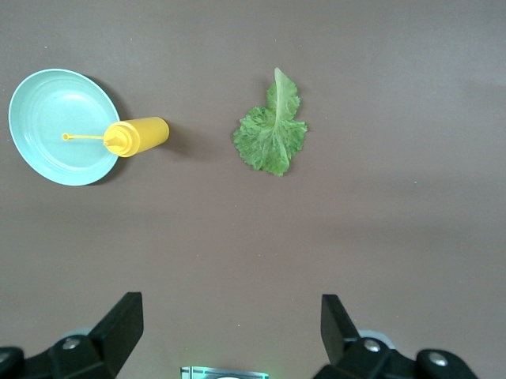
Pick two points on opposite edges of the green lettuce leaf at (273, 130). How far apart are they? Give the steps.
Real span ≈ 14.3 cm
Opposite edges: (250, 165), (297, 95)
Span in pixels = √((297 − 250)² + (165 − 95)²) = 84 px
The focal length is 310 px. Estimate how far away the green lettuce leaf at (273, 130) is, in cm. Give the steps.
Depth = focal length × real span / span in pixels = 310 × 14.3 / 84 = 52.8 cm
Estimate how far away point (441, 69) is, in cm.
49.0
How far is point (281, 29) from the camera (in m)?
0.487
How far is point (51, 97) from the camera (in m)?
0.525
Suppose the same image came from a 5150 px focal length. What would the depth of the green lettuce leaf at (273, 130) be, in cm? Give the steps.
Depth = focal length × real span / span in pixels = 5150 × 14.3 / 84 = 876.7 cm
